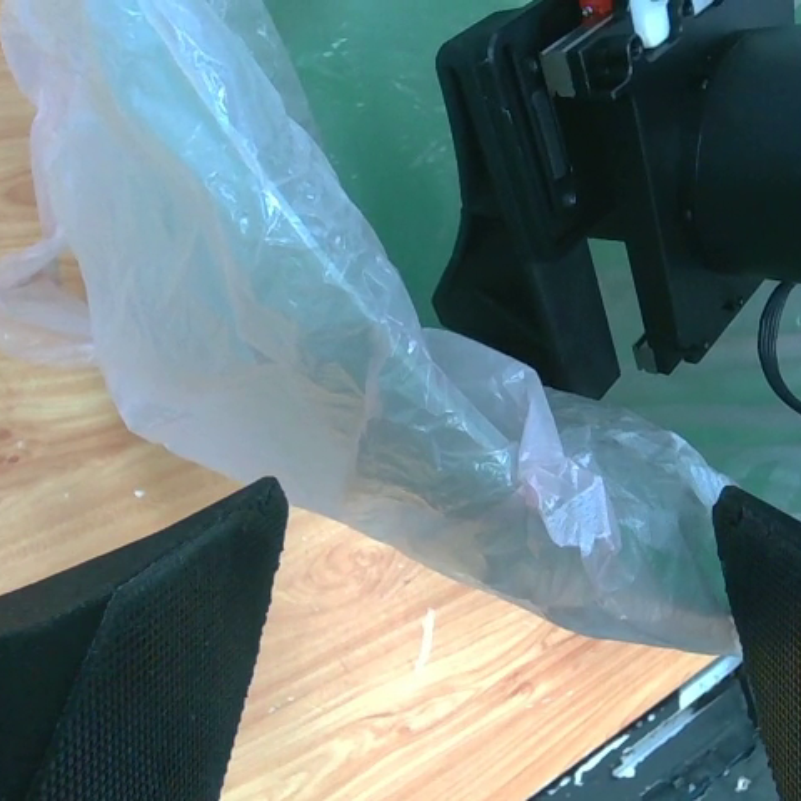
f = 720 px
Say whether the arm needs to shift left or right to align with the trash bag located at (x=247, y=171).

left

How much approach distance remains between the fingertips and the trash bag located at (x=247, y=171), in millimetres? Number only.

13

